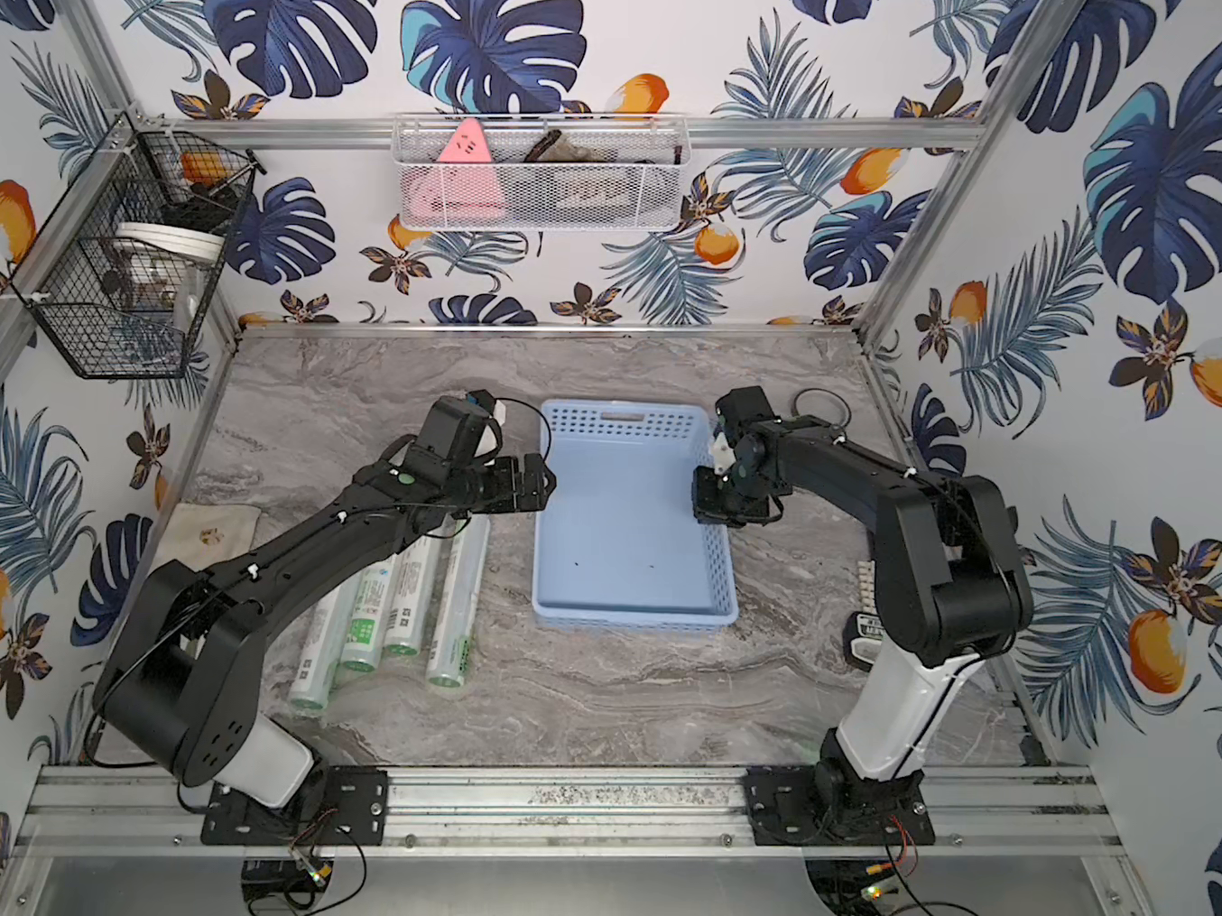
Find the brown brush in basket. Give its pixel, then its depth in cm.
(551, 147), 92.3 cm
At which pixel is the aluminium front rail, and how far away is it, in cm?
(984, 814), 76.9 cm
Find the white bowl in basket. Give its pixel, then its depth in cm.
(190, 241), 81.4 cm
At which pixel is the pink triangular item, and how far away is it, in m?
(468, 142), 0.900 m
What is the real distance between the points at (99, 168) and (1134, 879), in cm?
146.4
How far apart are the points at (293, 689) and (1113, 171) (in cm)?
112.4
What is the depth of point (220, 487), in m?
1.033
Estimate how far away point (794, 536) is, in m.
0.976
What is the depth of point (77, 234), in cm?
78.7
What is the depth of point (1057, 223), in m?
0.836
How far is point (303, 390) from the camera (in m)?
1.151
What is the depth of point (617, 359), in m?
1.201
